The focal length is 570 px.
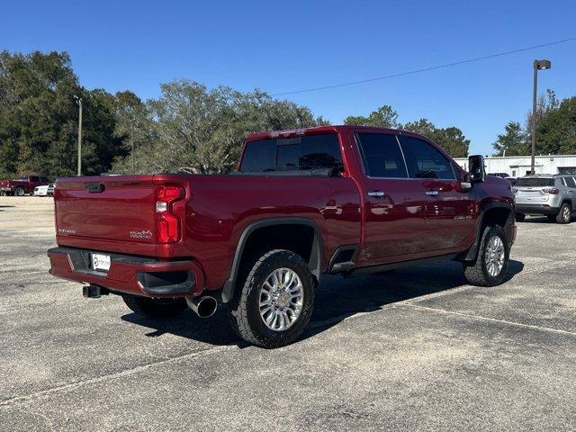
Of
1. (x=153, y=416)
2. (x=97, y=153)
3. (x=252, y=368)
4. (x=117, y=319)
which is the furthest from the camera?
(x=97, y=153)

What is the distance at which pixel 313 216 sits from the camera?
16.4 ft

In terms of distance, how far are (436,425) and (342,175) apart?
276 cm

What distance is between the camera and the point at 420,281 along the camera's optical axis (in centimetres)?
801

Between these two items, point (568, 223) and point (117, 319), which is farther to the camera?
point (568, 223)

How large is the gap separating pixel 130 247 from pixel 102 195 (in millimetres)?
550

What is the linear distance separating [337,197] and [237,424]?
2480mm

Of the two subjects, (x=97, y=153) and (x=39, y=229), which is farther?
(x=97, y=153)

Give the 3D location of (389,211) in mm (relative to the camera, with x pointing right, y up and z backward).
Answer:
(1022, 41, -5707)

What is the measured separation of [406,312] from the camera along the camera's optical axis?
237 inches

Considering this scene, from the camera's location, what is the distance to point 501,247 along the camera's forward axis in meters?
7.58

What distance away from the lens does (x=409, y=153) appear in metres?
6.30

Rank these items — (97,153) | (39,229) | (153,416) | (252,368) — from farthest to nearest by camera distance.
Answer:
(97,153) → (39,229) → (252,368) → (153,416)

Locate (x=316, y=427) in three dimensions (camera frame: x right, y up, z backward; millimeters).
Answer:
(164, -1221, -3271)

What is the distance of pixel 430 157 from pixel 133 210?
3.72m

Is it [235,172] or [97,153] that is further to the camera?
[97,153]

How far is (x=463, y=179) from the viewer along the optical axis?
22.6 feet

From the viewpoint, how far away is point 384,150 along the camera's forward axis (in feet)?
19.7

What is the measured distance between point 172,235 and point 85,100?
63592 mm

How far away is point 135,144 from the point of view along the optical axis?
57094 mm

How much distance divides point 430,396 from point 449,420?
36 cm

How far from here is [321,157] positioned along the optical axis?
5.84m

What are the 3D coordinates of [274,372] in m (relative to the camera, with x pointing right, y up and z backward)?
(-0.10, -1.16, -4.21)
